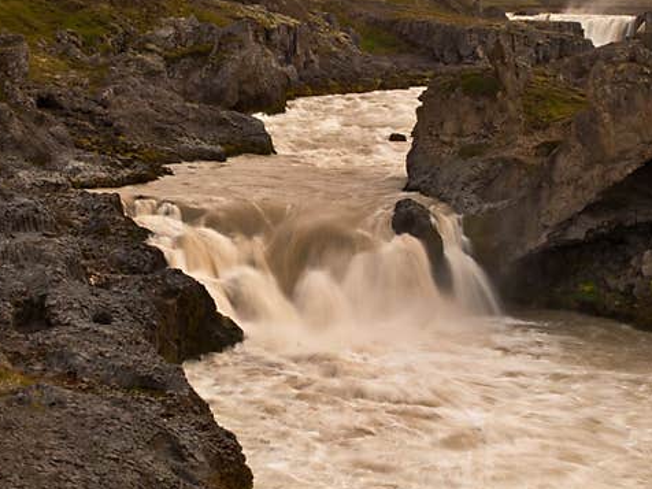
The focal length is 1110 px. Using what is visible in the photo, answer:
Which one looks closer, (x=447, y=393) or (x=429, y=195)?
(x=447, y=393)

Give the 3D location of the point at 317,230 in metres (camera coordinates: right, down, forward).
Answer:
(-0.37, -0.58, 46.64)

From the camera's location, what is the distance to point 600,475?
95.4ft

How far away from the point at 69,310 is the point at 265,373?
6695mm

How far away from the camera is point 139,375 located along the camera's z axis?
2910cm

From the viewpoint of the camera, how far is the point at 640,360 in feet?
126

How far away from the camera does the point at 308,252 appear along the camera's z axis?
150 feet

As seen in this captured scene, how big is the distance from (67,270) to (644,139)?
22.3 metres

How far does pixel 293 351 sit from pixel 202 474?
13.9 metres

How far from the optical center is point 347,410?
108 feet

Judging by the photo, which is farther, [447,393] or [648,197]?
[648,197]

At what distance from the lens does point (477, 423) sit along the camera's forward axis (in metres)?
32.4

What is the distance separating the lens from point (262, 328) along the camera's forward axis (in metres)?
41.0

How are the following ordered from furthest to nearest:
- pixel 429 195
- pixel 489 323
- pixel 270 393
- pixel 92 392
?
pixel 429 195 → pixel 489 323 → pixel 270 393 → pixel 92 392

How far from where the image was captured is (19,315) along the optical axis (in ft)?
109

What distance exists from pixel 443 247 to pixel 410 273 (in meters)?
2.05

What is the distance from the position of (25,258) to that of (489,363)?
52.9 feet

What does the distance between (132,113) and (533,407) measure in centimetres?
3977

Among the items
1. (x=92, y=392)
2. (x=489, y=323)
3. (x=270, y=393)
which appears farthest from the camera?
(x=489, y=323)

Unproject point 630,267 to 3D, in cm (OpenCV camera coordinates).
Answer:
(1178, 89, 4305)

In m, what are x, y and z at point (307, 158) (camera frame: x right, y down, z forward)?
(-1.12, -5.21, 66.84)

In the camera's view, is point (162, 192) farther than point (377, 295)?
Yes

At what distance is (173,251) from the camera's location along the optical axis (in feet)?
144
